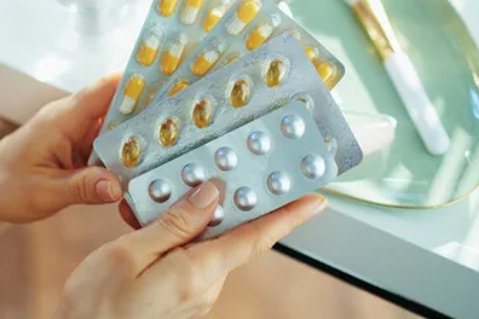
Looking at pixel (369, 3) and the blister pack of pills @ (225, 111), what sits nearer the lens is the blister pack of pills @ (225, 111).
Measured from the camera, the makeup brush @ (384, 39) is 84.3 cm away.
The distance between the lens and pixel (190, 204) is 71.5 cm.
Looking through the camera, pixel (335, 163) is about 71.8 cm away.
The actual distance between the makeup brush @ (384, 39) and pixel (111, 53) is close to 14.6 cm.
